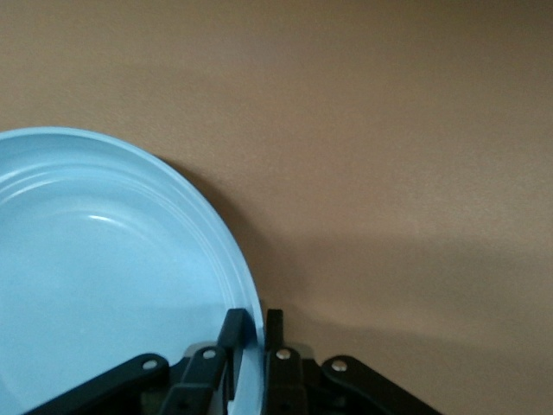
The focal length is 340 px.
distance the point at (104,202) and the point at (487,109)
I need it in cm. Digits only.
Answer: 19.8
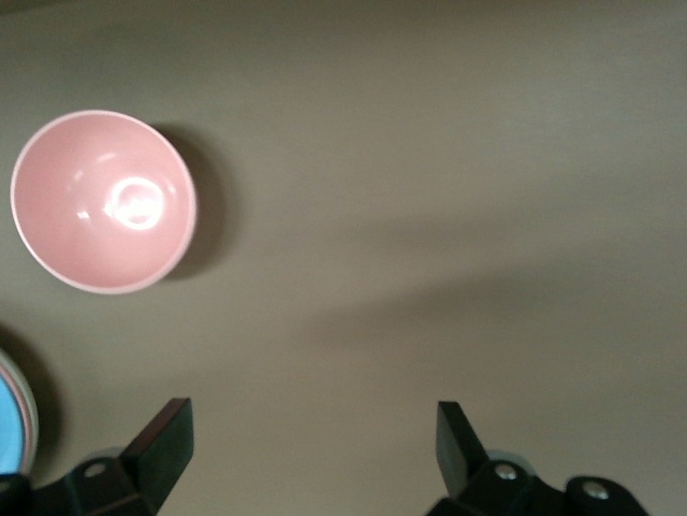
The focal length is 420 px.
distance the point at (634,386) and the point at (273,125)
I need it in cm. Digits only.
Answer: 42.2
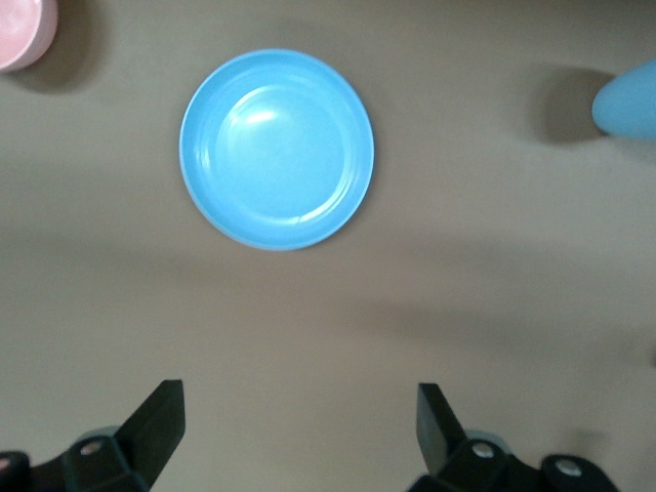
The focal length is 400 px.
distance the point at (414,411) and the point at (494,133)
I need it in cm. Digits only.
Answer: 34.3
